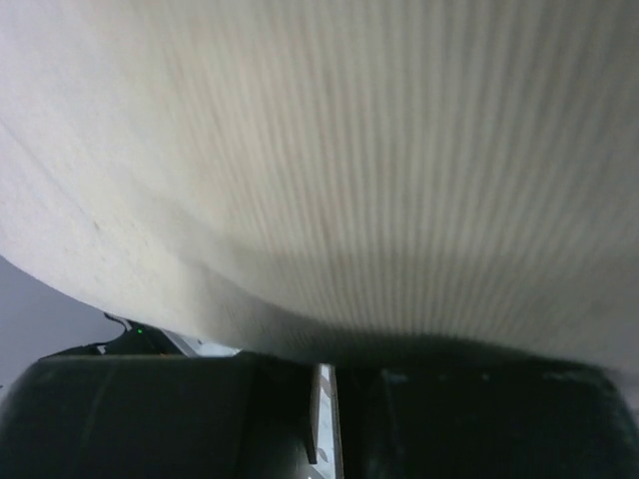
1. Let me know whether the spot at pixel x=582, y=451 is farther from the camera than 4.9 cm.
nope
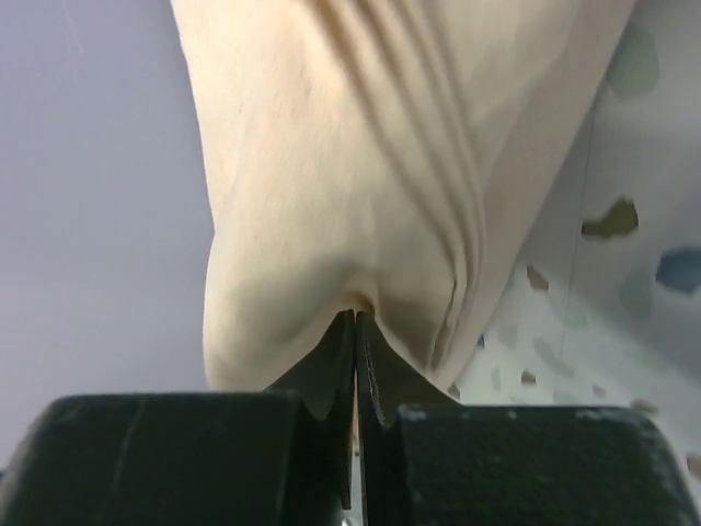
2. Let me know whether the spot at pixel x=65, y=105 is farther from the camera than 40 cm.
yep
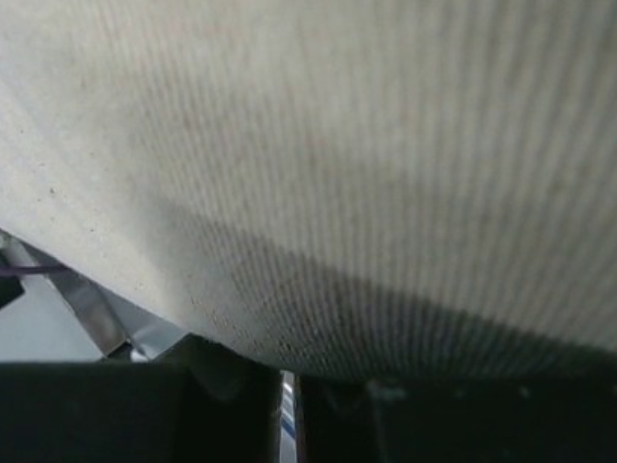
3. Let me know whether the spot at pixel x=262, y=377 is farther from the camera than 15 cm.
nope
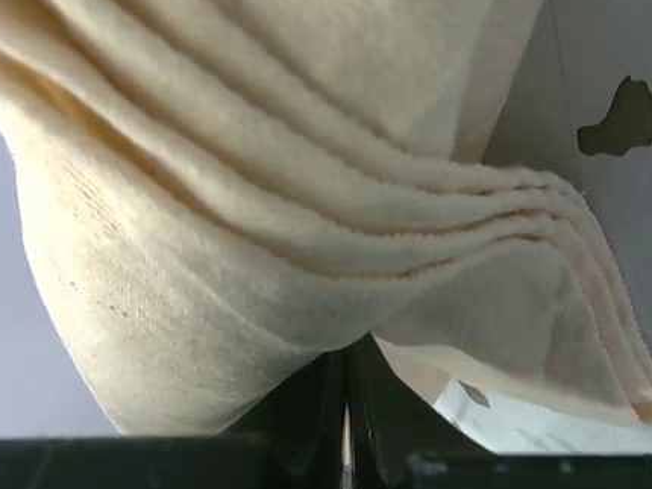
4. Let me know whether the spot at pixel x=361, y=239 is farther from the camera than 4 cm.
yep
